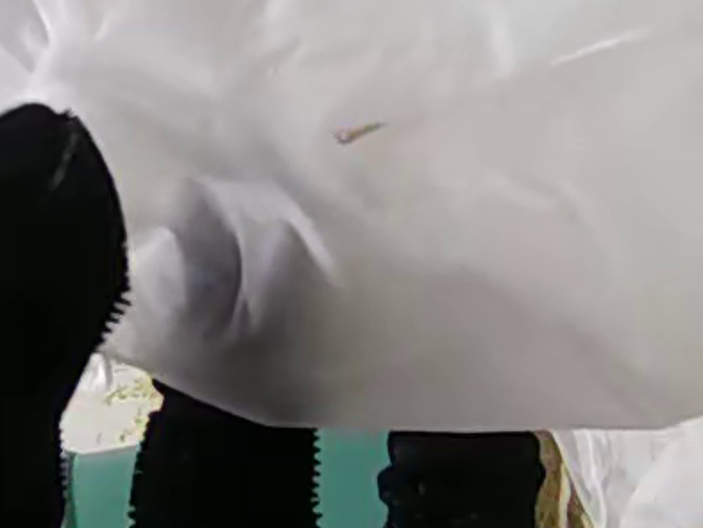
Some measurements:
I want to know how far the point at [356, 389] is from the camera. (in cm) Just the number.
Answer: 11.9
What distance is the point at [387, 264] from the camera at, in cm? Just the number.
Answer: 11.5
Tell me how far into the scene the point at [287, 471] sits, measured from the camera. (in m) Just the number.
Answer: 0.120
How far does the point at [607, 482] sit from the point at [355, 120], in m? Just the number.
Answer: 0.145
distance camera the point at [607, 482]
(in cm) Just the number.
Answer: 23.2
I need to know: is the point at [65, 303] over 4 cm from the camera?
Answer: Yes.
